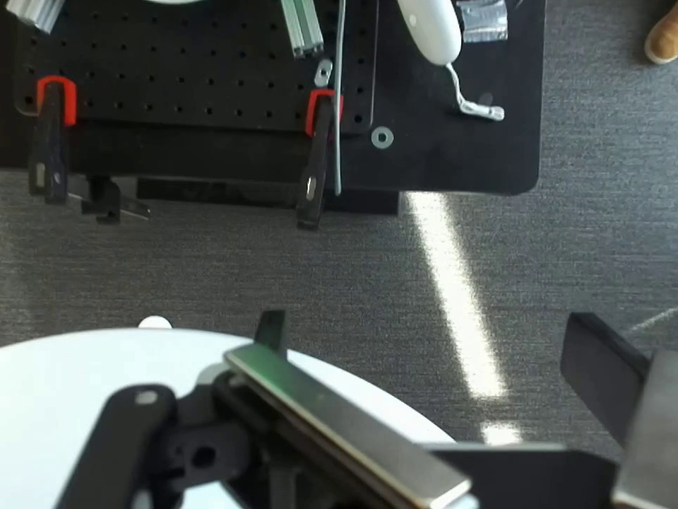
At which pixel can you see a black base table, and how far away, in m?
(214,151), 0.449 m

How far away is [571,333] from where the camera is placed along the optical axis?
0.525ft

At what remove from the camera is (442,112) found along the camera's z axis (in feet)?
1.494

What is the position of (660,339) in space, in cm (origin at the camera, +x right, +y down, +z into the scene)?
(78.9, 20.9, 128.6)

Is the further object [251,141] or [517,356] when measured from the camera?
[517,356]

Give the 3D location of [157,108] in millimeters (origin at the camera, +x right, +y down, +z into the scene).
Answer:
(-155, -125, 440)

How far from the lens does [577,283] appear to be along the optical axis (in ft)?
4.199

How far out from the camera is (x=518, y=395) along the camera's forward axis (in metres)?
1.272

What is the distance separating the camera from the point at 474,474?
0.081 metres

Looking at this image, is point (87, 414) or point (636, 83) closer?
point (87, 414)

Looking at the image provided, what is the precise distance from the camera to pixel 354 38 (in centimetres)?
44.7

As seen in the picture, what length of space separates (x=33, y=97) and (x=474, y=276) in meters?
1.038

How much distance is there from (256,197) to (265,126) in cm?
76.5

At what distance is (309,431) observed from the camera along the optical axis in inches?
3.41

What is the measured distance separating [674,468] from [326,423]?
0.054 metres

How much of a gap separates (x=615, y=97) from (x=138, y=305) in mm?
1276

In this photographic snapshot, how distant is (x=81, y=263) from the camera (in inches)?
49.36

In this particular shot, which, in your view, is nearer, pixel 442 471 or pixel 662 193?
pixel 442 471
